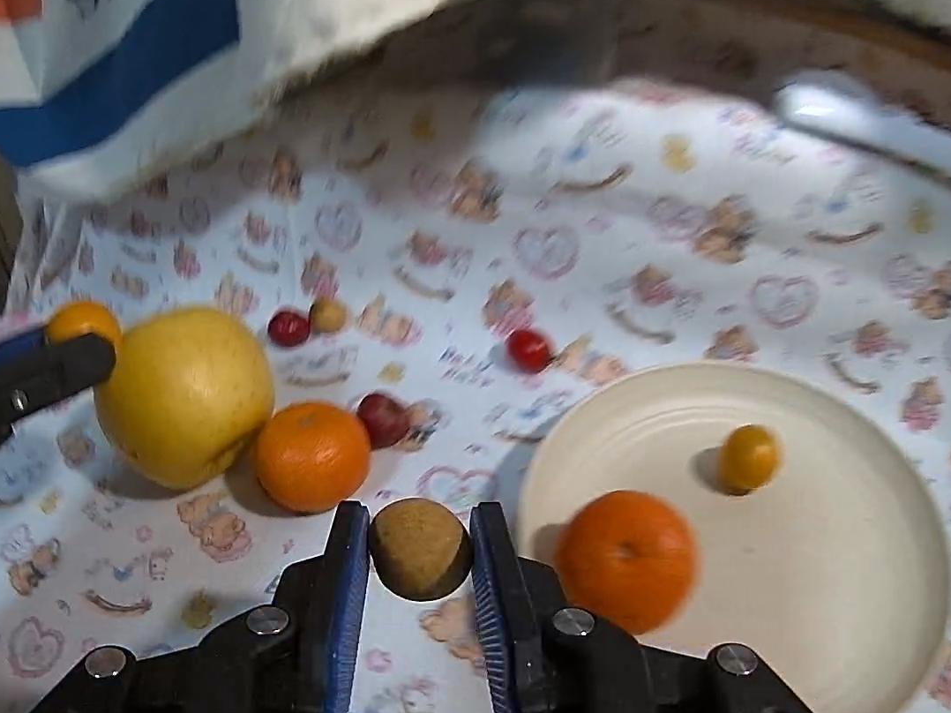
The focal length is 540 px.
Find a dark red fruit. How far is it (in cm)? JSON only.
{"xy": [382, 413], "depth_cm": 25.6}
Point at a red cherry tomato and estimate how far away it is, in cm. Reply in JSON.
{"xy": [529, 349], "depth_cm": 29.0}
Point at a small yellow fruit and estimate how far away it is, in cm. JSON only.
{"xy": [750, 457], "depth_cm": 19.8}
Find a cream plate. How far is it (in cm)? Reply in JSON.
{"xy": [827, 568], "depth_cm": 16.8}
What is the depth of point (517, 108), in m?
0.25
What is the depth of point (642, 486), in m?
0.22
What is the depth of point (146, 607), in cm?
20.0
